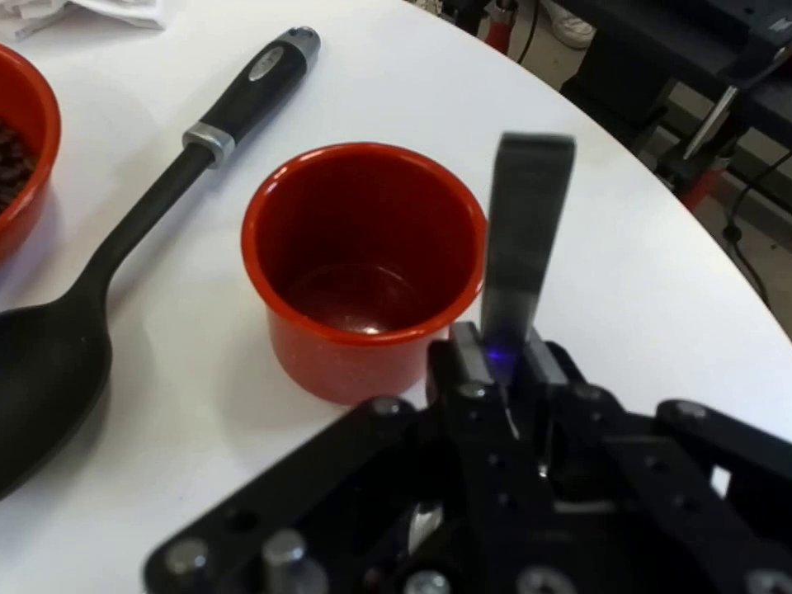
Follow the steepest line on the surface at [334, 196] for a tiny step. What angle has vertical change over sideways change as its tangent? 89°
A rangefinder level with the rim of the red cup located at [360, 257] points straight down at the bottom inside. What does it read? 8 cm
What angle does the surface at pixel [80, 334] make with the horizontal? 1°
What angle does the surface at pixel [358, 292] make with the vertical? 85°
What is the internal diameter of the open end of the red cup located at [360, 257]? 8 cm
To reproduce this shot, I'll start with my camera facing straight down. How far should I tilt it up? 31°
